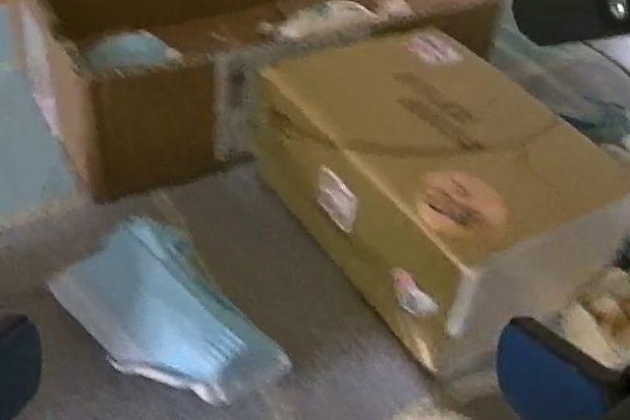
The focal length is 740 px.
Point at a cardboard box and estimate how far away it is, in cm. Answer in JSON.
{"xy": [461, 206], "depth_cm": 23.5}
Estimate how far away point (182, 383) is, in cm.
21.6
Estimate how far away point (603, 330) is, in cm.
24.0
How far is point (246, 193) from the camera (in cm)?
32.4
